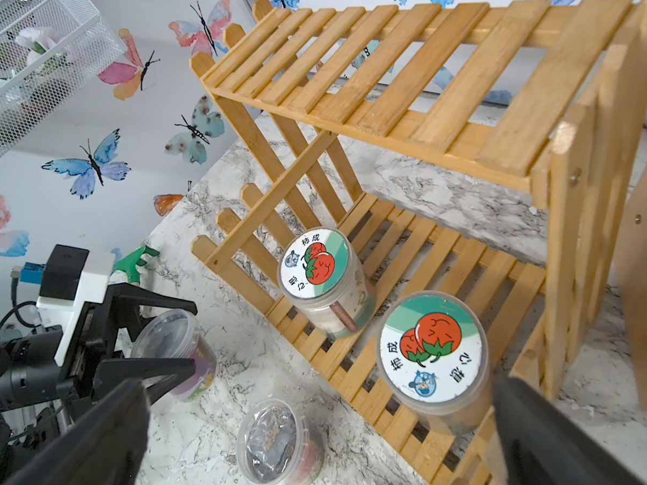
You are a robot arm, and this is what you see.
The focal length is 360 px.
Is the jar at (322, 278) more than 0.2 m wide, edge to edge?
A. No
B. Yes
A

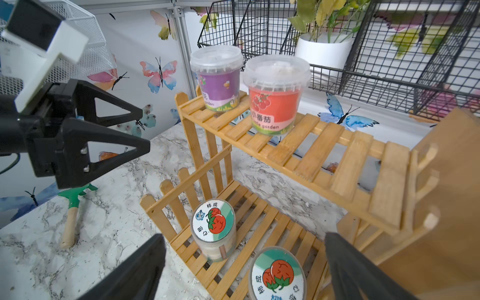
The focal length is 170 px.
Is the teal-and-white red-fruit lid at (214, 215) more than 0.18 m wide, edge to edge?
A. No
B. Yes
A

